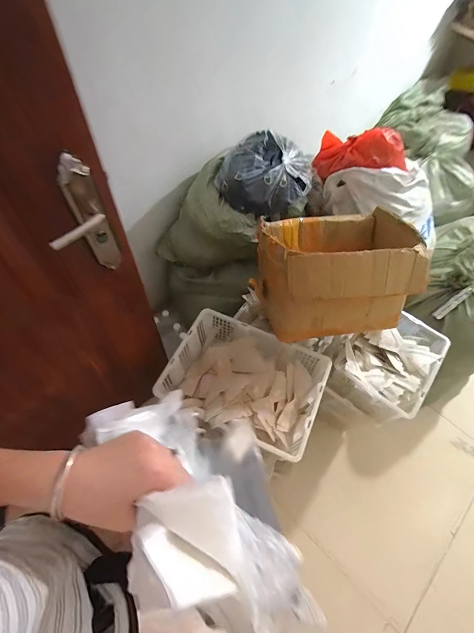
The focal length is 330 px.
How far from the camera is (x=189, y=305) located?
1.55m

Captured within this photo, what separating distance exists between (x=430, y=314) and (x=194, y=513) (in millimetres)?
1413

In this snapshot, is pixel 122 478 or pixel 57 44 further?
pixel 57 44

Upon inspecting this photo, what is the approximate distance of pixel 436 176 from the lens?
5.970 feet

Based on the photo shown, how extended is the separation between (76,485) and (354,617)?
4.182 feet

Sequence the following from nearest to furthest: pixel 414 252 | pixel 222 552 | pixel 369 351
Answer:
pixel 222 552 → pixel 414 252 → pixel 369 351

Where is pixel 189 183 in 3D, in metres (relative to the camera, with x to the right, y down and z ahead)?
(-0.190, -0.529, 1.309)

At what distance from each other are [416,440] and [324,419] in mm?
490

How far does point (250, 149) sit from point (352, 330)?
718 millimetres

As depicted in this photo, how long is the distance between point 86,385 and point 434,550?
1.32 meters

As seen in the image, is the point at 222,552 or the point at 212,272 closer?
the point at 222,552

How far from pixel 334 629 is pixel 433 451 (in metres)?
0.77

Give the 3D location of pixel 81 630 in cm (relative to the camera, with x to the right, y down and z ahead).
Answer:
(-14.7, 29.8, 31.3)

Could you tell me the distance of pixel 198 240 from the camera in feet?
4.33

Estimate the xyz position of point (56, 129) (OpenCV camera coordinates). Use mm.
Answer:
(-288, -298, 526)

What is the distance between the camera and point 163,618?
0.58 meters

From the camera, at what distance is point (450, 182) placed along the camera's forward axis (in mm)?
1874

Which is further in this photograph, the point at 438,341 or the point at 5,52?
the point at 438,341

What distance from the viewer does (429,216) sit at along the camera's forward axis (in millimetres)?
1448

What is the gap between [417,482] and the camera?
1.35 meters

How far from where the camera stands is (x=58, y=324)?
31.98 inches

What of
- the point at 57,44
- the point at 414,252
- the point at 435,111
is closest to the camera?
the point at 57,44

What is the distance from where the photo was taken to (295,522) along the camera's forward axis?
122.1 centimetres
